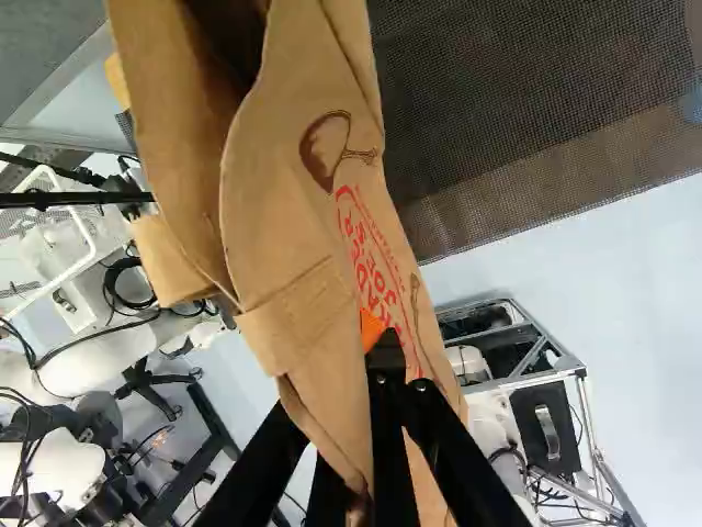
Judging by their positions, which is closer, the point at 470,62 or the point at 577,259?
the point at 470,62

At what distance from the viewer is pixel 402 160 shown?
470mm

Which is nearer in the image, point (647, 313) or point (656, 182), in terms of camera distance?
point (656, 182)

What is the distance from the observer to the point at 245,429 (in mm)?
1657

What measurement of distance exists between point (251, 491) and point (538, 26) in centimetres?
61.4

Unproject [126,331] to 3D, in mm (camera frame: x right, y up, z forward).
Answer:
(-589, -145, 646)

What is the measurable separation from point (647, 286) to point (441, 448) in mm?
1466

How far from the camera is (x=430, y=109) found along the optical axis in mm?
440

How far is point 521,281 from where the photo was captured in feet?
3.660

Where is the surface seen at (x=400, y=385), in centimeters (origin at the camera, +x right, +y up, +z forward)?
(2.0, -5.6, 12.9)

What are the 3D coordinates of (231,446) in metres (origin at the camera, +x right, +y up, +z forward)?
(-0.831, -1.113, 1.665)

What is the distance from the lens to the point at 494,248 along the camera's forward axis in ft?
3.595

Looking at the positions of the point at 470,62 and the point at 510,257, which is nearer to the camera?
the point at 470,62

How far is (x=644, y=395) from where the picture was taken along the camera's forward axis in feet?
3.785

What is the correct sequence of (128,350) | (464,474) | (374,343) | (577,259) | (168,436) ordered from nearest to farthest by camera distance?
(464,474)
(374,343)
(128,350)
(577,259)
(168,436)

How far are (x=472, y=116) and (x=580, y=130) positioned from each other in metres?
0.171

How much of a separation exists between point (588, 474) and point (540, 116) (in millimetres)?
947

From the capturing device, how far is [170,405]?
1.700m

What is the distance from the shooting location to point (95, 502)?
50.2 cm

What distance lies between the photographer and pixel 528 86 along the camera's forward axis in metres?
0.406

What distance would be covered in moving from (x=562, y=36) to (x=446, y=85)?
176 mm

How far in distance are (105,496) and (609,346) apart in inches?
68.58

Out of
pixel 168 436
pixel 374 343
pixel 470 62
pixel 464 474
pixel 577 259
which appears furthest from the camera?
pixel 168 436
